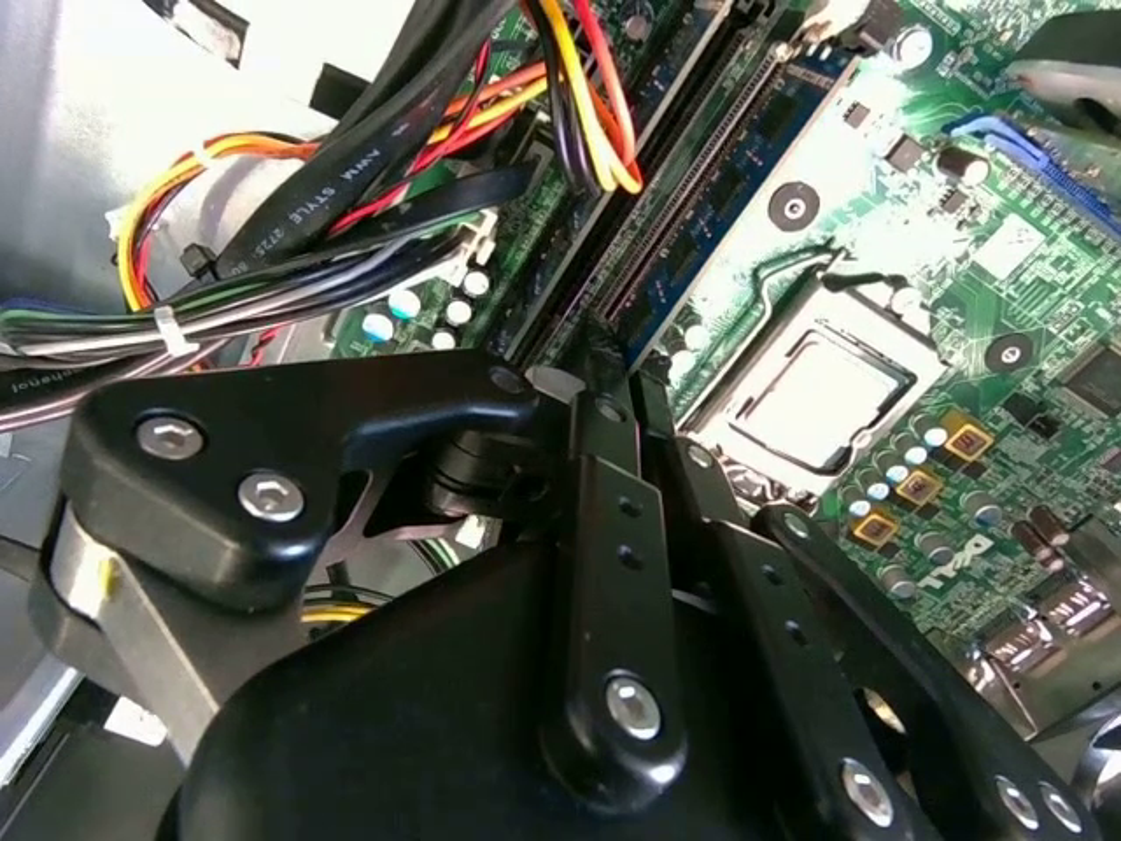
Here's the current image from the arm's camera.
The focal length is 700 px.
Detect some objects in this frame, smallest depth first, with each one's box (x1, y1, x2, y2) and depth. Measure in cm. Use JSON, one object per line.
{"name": "black sleeved cable", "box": [324, 0, 471, 145], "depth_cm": 8.8}
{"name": "yellow and red wire", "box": [117, 0, 643, 312], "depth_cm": 9.5}
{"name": "white cable tie", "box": [154, 305, 200, 357], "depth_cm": 10.6}
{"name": "black sleeved cable", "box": [215, 0, 513, 277], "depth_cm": 10.8}
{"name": "black sleeved cable", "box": [0, 359, 135, 415], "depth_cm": 10.9}
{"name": "blue RAM stick", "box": [944, 116, 1121, 238], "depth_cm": 13.8}
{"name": "blue RAM stick", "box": [613, 51, 855, 364], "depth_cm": 14.1}
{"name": "green computer motherboard", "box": [457, 0, 1121, 655], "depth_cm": 15.6}

